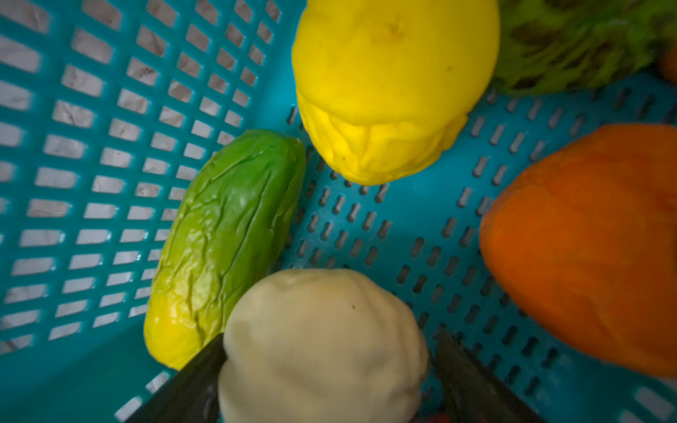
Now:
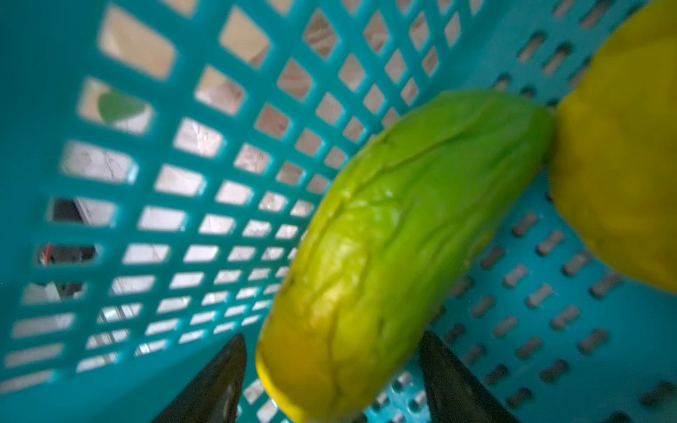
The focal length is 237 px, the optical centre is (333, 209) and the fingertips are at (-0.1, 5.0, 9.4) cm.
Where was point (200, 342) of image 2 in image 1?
[117, 324]
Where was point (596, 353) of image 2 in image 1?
[389, 237]
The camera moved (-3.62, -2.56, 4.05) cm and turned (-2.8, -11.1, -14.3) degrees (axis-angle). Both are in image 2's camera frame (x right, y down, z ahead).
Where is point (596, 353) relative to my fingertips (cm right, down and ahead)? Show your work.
Match in image 1: (389, 237)
Lens distortion: small
Corrected for the turn = (389, 237) rotated by (2.8, 11.1, 14.3) degrees = (431, 246)
Parallax in x = 431 - 596 = -165 px
Pixels from centre = 431 - 333 = 98 px
Depth = (focal length × move right - pixels from centre × move ahead) / parallax = (237 × (-3.62) - 98 × 4.05) / (-165) = (-857.94 - 396.9) / (-165) = -1254.84 / (-165) = 7.6 cm
Right of the camera ≈ 8.5 cm
Down from the camera ≈ 4.4 cm
Offset = (right, down, depth) - fingertips = (8.5, 4.4, 7.6) - (-0.1, 5.0, 9.4) = (8.6, -0.6, -1.8) cm
Would the fingertips close on that exact spot? no
